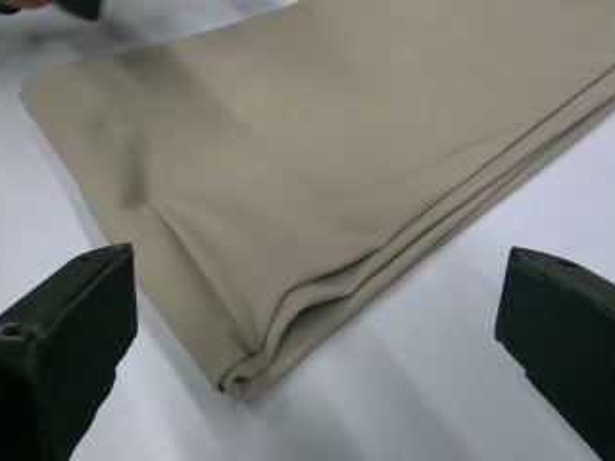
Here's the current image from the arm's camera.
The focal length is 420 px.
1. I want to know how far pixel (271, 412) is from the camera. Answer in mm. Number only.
126
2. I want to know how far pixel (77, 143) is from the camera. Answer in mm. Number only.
169
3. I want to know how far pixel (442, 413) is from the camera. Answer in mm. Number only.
124
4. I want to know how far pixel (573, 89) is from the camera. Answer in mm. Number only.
190
